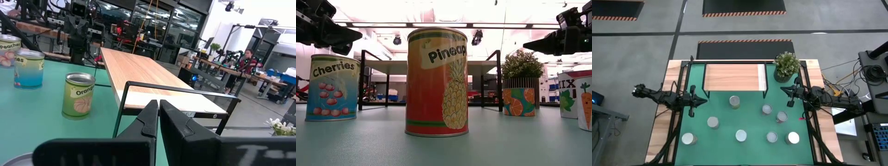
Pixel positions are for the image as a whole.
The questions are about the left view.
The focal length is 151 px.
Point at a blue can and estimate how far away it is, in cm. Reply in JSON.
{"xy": [28, 68], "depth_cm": 39.6}
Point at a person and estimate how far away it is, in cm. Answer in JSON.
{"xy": [244, 59], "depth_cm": 330.5}
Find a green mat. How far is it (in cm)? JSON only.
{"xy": [41, 125], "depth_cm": 30.8}
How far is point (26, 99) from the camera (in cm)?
36.9
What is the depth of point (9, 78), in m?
0.435
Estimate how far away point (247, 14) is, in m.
4.600
